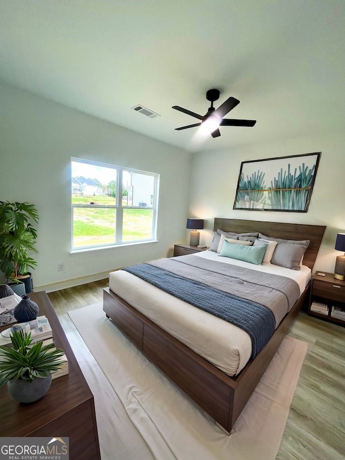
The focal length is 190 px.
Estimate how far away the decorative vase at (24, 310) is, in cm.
134.3
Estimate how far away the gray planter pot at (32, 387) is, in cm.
87.3
